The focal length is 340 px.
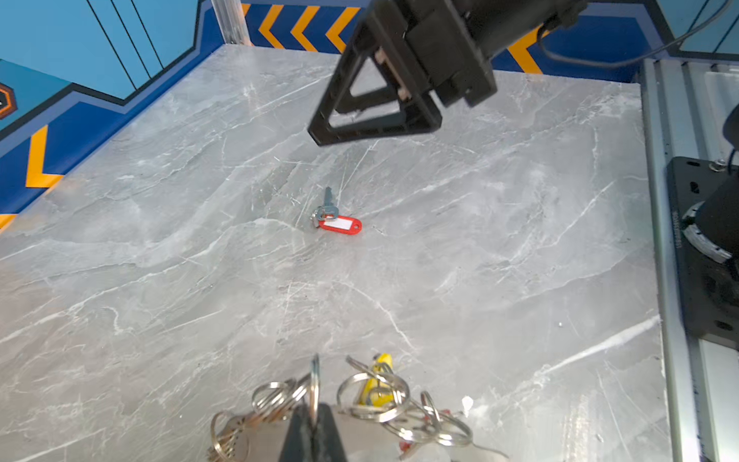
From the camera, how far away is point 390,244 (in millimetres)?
364

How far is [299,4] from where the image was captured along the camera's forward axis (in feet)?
2.147

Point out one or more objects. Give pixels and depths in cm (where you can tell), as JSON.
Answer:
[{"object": "large thin silver ring", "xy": [316, 384]}, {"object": "yellow plastic key tag", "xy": [387, 398]}, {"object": "red plastic tag", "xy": [336, 222], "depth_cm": 37.9}]

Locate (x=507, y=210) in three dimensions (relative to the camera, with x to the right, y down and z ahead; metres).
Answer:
(0.140, -0.021, 0.390)

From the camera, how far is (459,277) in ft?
1.119

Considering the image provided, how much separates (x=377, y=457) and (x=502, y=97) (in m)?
0.456

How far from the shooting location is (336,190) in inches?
16.28

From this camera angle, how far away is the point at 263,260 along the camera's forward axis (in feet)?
1.160

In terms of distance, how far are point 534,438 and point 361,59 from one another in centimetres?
26.2

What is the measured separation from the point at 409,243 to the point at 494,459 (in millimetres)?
180

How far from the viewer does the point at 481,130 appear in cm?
47.4

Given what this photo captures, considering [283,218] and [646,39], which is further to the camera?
[646,39]

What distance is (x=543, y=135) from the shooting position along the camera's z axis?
464mm

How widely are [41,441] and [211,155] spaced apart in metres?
0.345

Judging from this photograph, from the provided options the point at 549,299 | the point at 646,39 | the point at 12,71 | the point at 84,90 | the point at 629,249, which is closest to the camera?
the point at 549,299

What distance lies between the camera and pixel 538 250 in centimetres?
36.0

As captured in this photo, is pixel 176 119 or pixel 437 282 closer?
pixel 437 282

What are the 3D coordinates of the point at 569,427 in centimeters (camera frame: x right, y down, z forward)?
(13.6, 12.8, 26.9)
